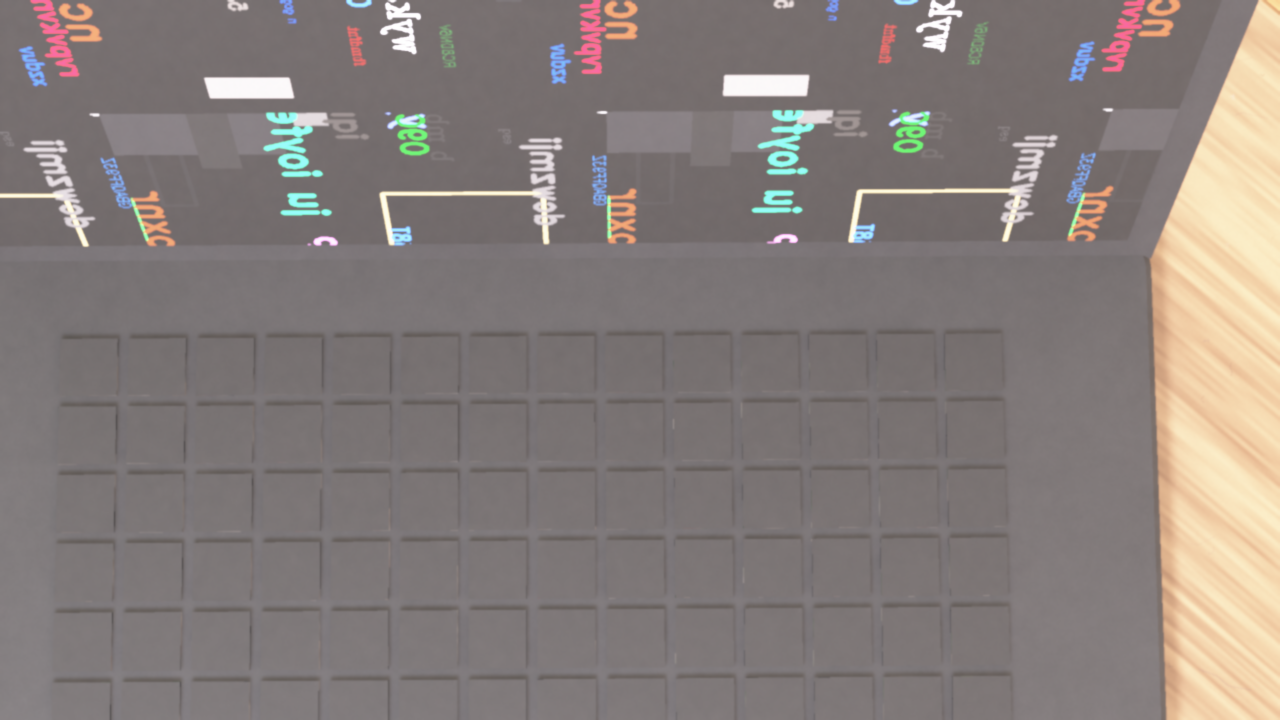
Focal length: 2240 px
> need distance the laptop located at (x=588, y=356) to point (x=157, y=314)
Use meters.
About 0.121 meters
> What's the z-distance of point (x=245, y=98) from the camera, in meters?
About 0.557 meters
> Please determine how far apart point (x=325, y=293) and point (x=245, y=98) are. Use meters.
About 0.086 meters
> please estimate depth for the laptop located at (x=588, y=356)
Use meters.
About 0.627 meters
> Depth of point (x=405, y=259) from the viewer, in meters?
About 0.630 meters
